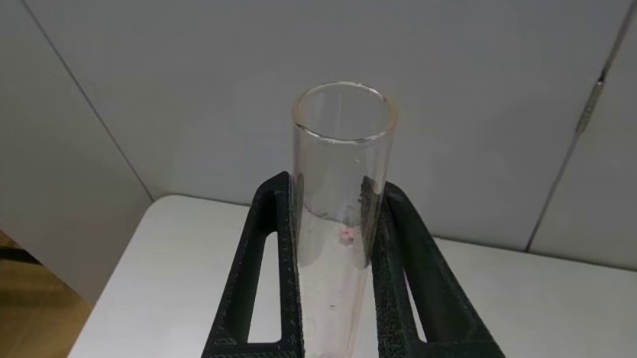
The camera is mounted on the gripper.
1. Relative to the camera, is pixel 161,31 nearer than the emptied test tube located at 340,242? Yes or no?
no
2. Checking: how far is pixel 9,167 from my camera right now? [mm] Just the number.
627
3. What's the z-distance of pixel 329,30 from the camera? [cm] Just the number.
32.5
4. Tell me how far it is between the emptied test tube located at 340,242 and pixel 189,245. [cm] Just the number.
42.3
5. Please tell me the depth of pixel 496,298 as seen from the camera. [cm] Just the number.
43.9
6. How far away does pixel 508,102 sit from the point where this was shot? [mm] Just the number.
334
